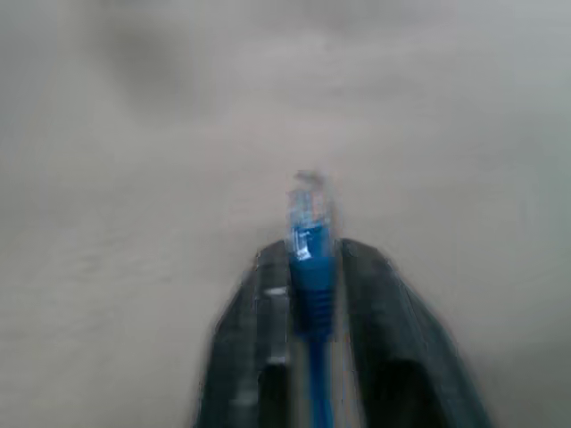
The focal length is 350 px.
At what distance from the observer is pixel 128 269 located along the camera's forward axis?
0.100 meters

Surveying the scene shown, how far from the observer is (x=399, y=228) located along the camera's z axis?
106 millimetres

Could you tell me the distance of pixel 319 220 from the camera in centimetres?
10.1

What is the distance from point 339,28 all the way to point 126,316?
126 millimetres

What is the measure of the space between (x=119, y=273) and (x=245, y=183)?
0.045 metres

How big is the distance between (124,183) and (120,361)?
0.052 m

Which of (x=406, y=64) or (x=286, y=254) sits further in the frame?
(x=406, y=64)

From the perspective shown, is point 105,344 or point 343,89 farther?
point 343,89

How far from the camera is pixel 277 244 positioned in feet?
0.310

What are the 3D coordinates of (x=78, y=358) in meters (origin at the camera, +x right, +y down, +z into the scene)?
(-0.052, 0.038, 0.090)

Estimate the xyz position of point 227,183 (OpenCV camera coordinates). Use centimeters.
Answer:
(-1.7, -0.9, 11.1)

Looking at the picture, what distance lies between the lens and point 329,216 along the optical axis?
10.8 cm

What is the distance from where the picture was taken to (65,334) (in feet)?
0.304

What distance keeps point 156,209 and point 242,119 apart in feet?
0.135

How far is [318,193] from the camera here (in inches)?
4.33

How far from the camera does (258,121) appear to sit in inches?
4.69

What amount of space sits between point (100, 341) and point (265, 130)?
79mm

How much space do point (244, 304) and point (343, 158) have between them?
64 millimetres

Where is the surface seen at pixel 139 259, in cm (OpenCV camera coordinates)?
(-4.1, 1.3, 10.1)

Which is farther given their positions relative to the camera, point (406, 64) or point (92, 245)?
point (406, 64)

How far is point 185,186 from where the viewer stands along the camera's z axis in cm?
11.0
